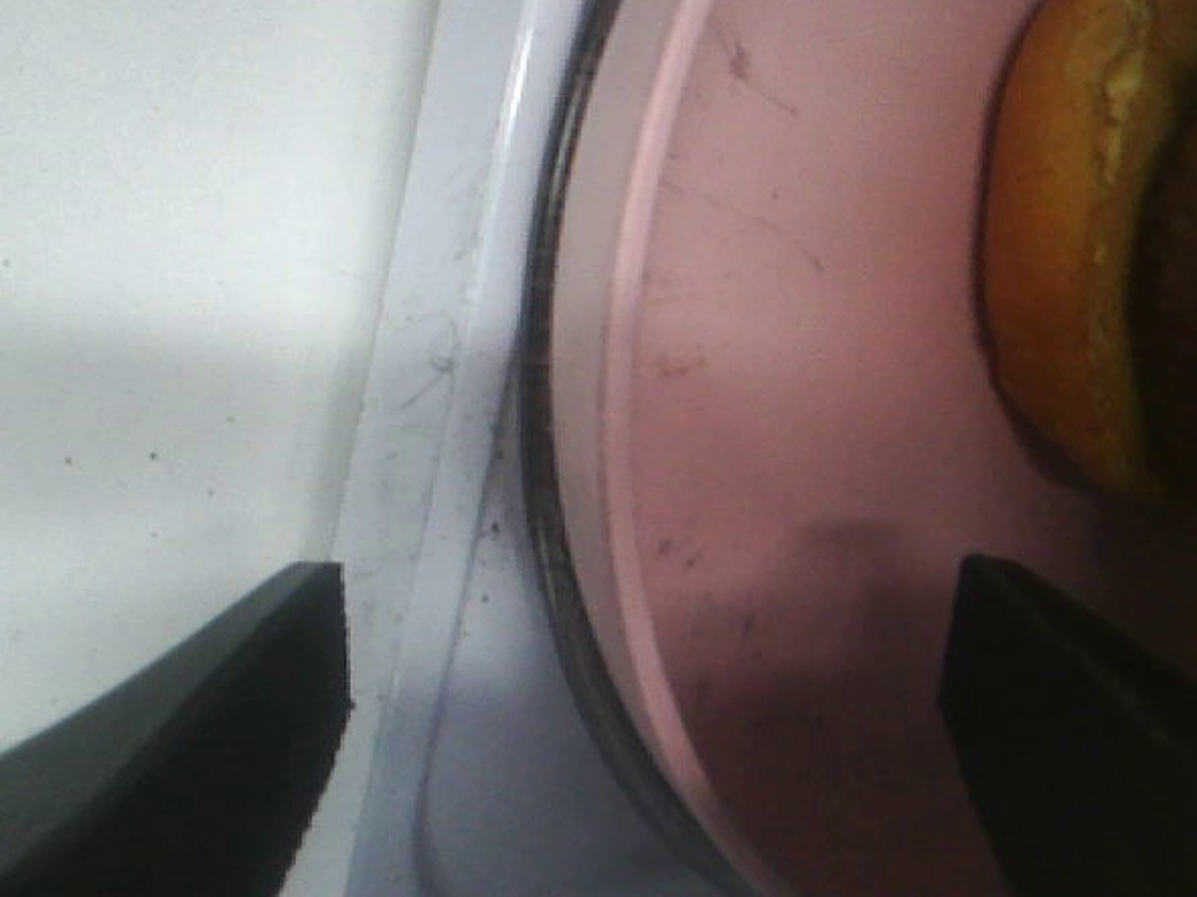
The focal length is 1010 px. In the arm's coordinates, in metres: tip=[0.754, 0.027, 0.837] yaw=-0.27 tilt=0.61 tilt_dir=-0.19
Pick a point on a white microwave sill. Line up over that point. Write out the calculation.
White microwave sill: pixel (456, 430)
Spot straight below the gripper: (537, 548)
Offset right in the picture ~ -0.009 m
Offset up in the picture ~ 0.018 m
Picture right, in the arm's axes = (cos(yaw), sin(yaw)) = (cos(-0.27), sin(-0.27)) = (0.964, -0.267)
Picture up, in the arm's axes = (-sin(yaw), cos(yaw)) = (0.267, 0.964)
Move = offset right * picture right + offset up * picture up = -0.009 * (0.964, -0.267) + 0.018 * (0.267, 0.964) = (-0.004, 0.020) m
Target = tip + move = (0.754, 0.027) + (-0.004, 0.020) = (0.750, 0.047) m
Distance to move = sqrt((-0.004)**2 + 0.020**2) = 0.02040 m
Already lined up (within 0.02 m)? 0.02040 >= 0.02, so no
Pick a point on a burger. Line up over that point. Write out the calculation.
Burger: pixel (1135, 227)
Spot straight below the gripper: (537, 548)
Offset right in the picture ~ 0.085 m
Offset up in the picture ~ 0.041 m
Picture right, in the arm's axes = (cos(yaw), sin(yaw)) = (cos(-0.27), sin(-0.27)) = (0.964, -0.267)
Picture up, in the arm's axes = (-sin(yaw), cos(yaw)) = (0.267, 0.964)
Move = offset right * picture right + offset up * picture up = 0.085 * (0.964, -0.267) + 0.041 * (0.267, 0.964) = (0.093, 0.017) m
Target = tip + move = (0.754, 0.027) + (0.093, 0.017) = (0.847, 0.044) m
Distance to move = sqrt(0.093**2 + 0.017**2) = 0.095 m
Already lined up (within 0.02 m)? 0.095 >= 0.02, so no
